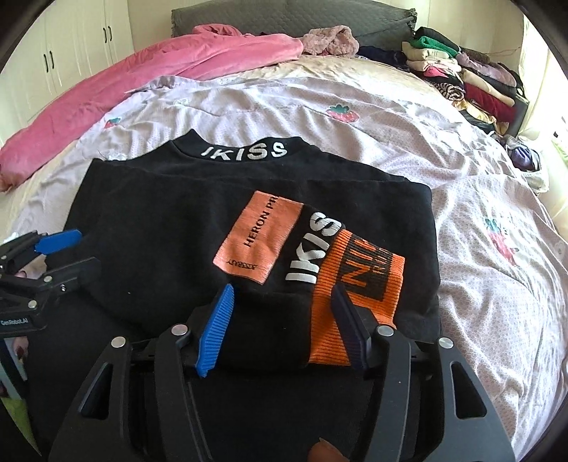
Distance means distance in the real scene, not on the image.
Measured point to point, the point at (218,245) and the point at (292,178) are 92 mm apart.
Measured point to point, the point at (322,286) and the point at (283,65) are 947 mm apart.
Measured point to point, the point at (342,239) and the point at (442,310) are 97 mm apart.
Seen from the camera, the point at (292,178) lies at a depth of 193 mm.
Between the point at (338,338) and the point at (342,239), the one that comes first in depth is the point at (338,338).
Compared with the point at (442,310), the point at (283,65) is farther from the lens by 596 mm.
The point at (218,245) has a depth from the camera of 143 mm.
